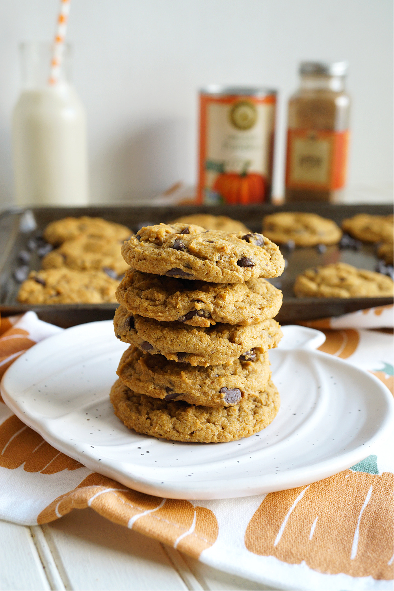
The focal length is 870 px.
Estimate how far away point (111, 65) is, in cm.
85.8
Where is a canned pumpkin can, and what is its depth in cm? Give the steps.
Pixel: (235, 144)
Opposite edges: (232, 203), (239, 87)
Size in pixels = sqrt((239 - 232)^2 + (203 - 87)^2) = 116 px
Real size ≈ 10.5 cm
Depth = focal length * real size / size in pixels = 870 * 10.5 / 116 = 78.8 cm
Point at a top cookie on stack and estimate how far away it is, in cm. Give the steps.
Pixel: (202, 254)
Opposite edges: (122, 247), (284, 261)
Size in pixels = sqrt((284 - 122)^2 + (261 - 247)^2) = 163 px
Real size ≈ 8.1 cm
Depth = focal length * real size / size in pixels = 870 * 8.1 / 163 = 43.2 cm
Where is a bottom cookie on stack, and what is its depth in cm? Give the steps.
Pixel: (194, 416)
Opposite edges: (115, 412), (273, 418)
Size in pixels = sqrt((273 - 115)^2 + (418 - 412)^2) = 158 px
Real size ≈ 8.3 cm
Depth = focal length * real size / size in pixels = 870 * 8.3 / 158 = 45.7 cm
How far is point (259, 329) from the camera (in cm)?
45.4
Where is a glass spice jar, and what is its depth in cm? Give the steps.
Pixel: (318, 133)
Opposite edges: (313, 200), (324, 63)
Size in pixels = sqrt((324 - 313)^2 + (200 - 63)^2) = 137 px
Real size ≈ 12.2 cm
Depth = focal length * real size / size in pixels = 870 * 12.2 / 137 = 77.5 cm
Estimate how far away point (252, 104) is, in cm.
77.2
